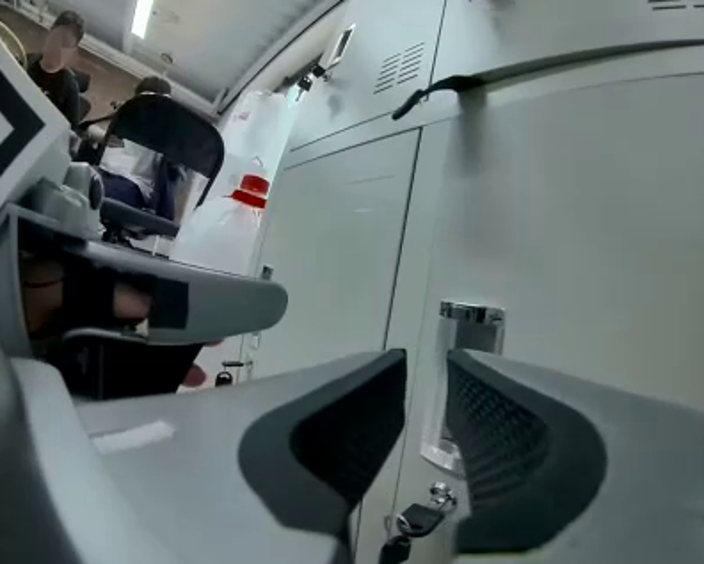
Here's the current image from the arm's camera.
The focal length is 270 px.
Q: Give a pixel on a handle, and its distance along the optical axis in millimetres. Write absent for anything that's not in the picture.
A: (470, 324), 155 mm
